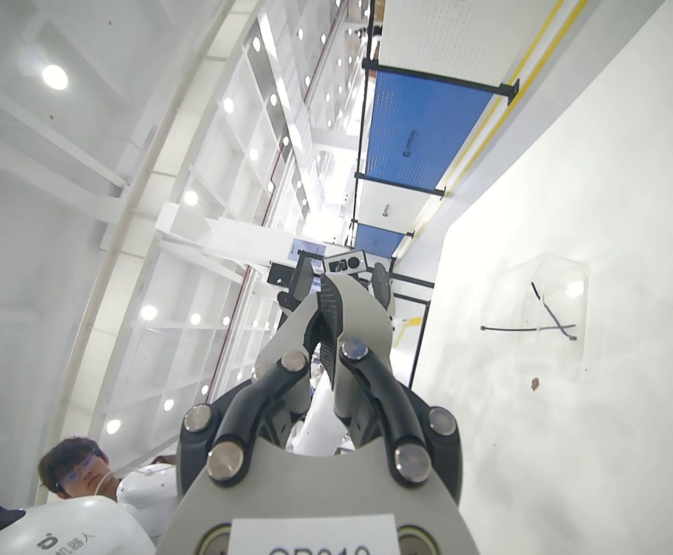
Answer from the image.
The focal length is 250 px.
Measure the straight-line distance from the surface at (221, 188) to the surface at (156, 109). Report lengths in centimeters.

109

Measure the straight-line distance from the surface at (190, 319) to the surface at (110, 438). Report lengths in centimeters.

157

Measure the straight-line distance from the surface at (227, 171) to the surface at (173, 412). Report lengths in centimeters.

369

Is the surface at (156, 109) out past 100 cm from the camera? (Y/N)

Y

What's the distance from my viewpoint to the surface at (221, 188), in centimeters?

340

